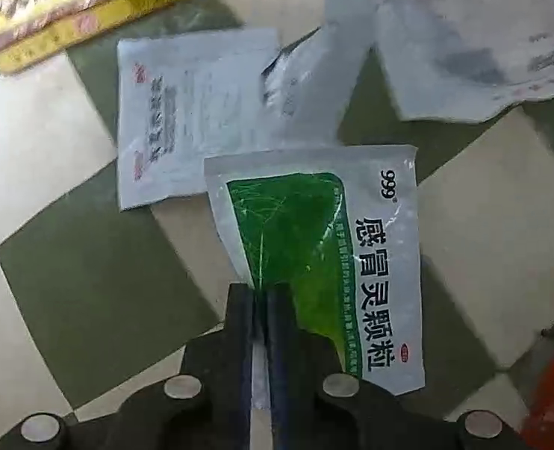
Next: the surface at (103, 77) or the surface at (411, 349), which is closer to the camera? Answer: surface at (411, 349)
Is the surface at (331, 436) in front of the surface at (124, 117), as seen from the camera? Answer: yes
Would the surface at (79, 300) be farther from the viewpoint than the surface at (218, 372)? Answer: yes
So how far is the surface at (331, 436) from the surface at (218, 372)? (Unit: inches) Digits only. Answer: 1.0
Camera-to-surface at (191, 276) range? (Unit: inches) Digits only. Answer: 7.0
Estimate the real-world distance between the surface at (411, 349) and the surface at (103, 77). (Unit: inches) Digits only. Answer: 6.9
Give me the direct distance from the surface at (79, 300) to the surface at (191, 276). (Unit: inches) Digits only. Answer: 2.0
